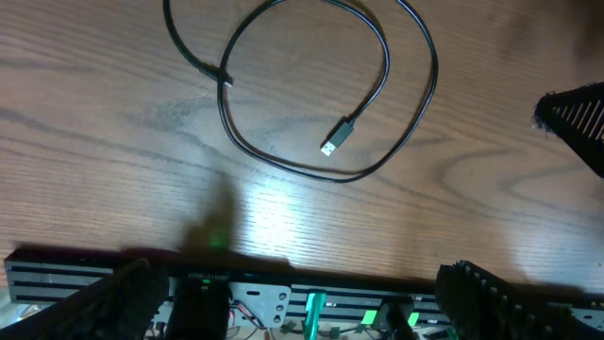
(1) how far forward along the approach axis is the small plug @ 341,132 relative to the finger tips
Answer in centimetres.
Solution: 23.1
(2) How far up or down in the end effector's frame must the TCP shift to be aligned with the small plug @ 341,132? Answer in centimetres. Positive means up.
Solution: -3.2
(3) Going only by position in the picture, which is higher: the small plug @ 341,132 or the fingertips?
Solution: the small plug @ 341,132
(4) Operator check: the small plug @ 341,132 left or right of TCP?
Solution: right
